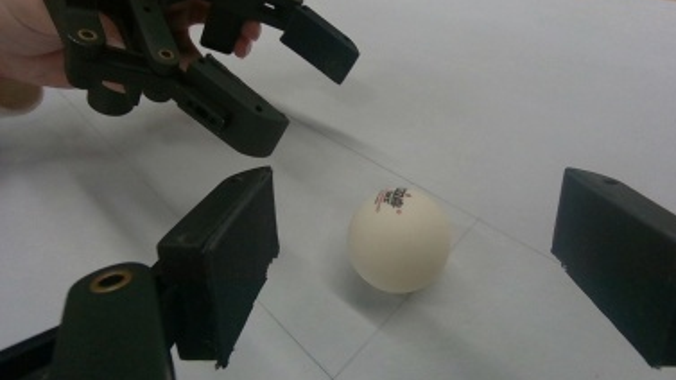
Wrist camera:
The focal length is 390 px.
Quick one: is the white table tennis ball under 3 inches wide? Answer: yep
